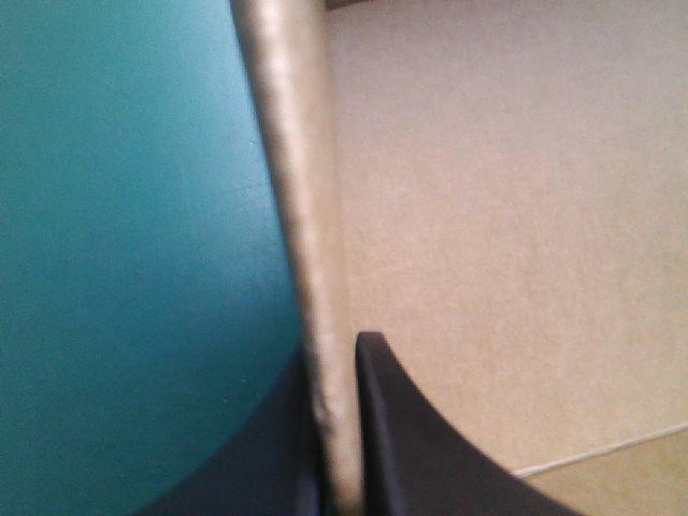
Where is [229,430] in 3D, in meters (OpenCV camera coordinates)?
(-0.059, 0.106, 0.284)

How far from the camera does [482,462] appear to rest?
70 millimetres

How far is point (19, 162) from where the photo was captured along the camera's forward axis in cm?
29.0

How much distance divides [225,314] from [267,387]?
46 mm

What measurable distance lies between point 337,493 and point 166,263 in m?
0.225

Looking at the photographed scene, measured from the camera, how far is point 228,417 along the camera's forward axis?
28.5 cm

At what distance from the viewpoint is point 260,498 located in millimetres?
61

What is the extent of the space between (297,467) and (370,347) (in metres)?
0.040

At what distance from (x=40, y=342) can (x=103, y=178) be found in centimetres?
9.2

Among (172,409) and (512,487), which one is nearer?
(512,487)

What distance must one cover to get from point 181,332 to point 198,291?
0.023 meters

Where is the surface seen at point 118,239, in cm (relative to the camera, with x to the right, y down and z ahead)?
(-11.9, 0.4, 28.8)

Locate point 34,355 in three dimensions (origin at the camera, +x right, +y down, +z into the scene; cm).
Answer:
(-15.9, 6.5, 28.1)

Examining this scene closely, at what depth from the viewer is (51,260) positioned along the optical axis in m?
0.285

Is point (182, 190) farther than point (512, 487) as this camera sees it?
Yes

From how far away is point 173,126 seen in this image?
29.9cm

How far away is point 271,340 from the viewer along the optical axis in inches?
11.44

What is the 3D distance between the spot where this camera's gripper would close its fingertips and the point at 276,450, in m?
0.048

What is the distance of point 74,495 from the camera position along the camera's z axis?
0.904 feet

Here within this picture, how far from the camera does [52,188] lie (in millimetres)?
289

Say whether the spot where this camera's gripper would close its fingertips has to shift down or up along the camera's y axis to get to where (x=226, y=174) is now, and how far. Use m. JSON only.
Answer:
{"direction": "up", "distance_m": 0.063}

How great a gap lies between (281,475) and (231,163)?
0.248 metres

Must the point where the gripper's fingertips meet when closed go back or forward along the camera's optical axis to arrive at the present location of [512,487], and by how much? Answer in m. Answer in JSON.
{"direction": "back", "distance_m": 0.056}

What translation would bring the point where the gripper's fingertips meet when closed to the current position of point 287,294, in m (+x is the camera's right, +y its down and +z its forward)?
(-0.031, 0.003, 0.175)
